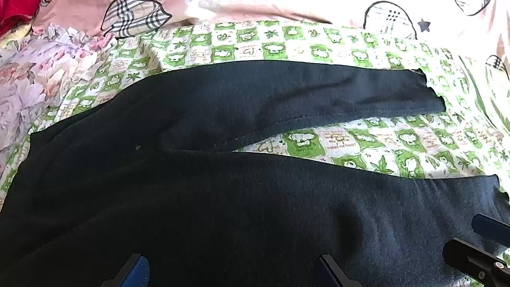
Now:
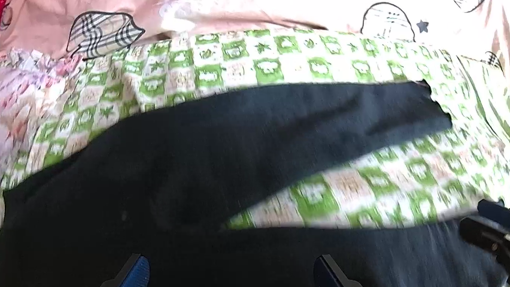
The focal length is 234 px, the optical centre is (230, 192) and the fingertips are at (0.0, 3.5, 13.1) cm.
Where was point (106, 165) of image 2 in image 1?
[128, 111]
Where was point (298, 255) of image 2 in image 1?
[283, 182]
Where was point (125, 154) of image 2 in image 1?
[146, 101]
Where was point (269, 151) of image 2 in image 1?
[268, 108]
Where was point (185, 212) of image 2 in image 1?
[190, 143]
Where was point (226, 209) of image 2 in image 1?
[225, 144]
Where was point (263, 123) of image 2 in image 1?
[265, 88]
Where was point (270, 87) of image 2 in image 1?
[273, 62]
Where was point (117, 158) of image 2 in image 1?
[140, 104]
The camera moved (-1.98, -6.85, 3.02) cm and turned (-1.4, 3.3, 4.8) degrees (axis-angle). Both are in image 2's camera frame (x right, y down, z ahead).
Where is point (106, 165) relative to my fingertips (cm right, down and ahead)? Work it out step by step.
In image 1: (128, 111)
Lens distortion: too large to triangulate
Depth ≈ 21.3 cm
Right of the camera ≈ -12.6 cm
Down from the camera ≈ -2.7 cm
From the fingertips = (right, down, depth) - fingertips = (-12.6, -2.7, 21.3) - (0.0, 3.5, 13.1) = (-12.6, -6.2, 8.2) cm
Between the fingers? no
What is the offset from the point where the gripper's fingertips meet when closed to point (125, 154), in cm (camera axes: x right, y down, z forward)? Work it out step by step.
In image 1: (146, 101)
Lens distortion: too large to triangulate
Depth ≈ 21.7 cm
Right of the camera ≈ -10.6 cm
Down from the camera ≈ -3.8 cm
From the fingertips = (right, down, depth) - fingertips = (-10.6, -3.8, 21.7) - (0.0, 3.5, 13.1) = (-10.6, -7.3, 8.6) cm
Between the fingers? no
